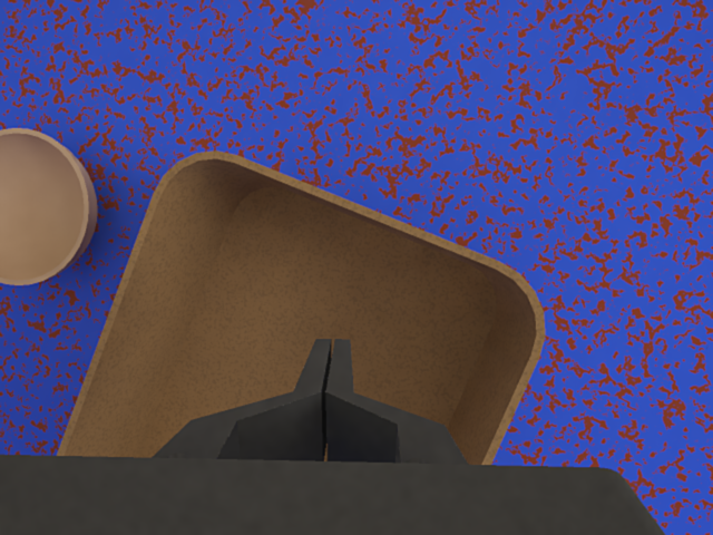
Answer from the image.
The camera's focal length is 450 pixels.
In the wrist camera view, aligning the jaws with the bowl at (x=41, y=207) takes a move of 21 cm to the left and 2 cm up.
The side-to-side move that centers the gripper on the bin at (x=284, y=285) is 4 cm to the left.
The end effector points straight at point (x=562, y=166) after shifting 12 cm to the right and 5 cm up.
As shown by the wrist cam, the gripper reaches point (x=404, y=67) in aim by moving up.
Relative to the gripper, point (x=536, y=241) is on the right.
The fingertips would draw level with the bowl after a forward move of 17 cm.
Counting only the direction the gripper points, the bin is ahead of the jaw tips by 15 cm.
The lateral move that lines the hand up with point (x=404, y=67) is 3 cm to the right.
